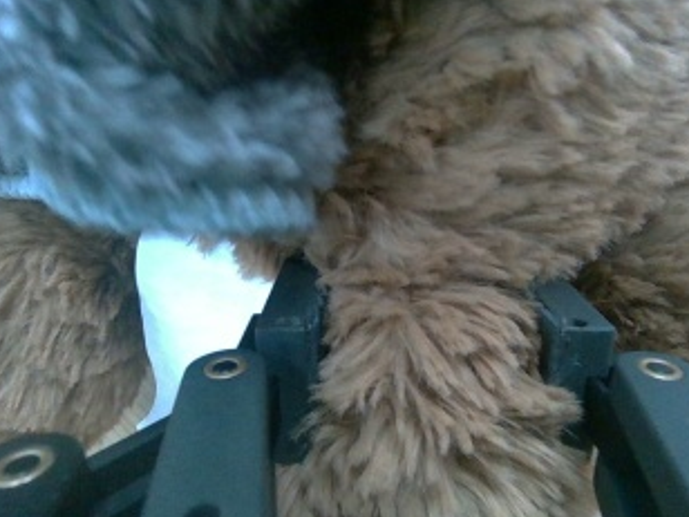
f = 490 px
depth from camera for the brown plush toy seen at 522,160 Roughly 3.0in.
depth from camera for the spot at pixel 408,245 Roughly 3.1in.
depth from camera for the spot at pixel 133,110 Roughly 3.3in.
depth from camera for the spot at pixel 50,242 Roughly 6.0in.
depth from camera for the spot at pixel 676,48 Roughly 2.9in.
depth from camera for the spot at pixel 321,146 Roughly 3.0in.
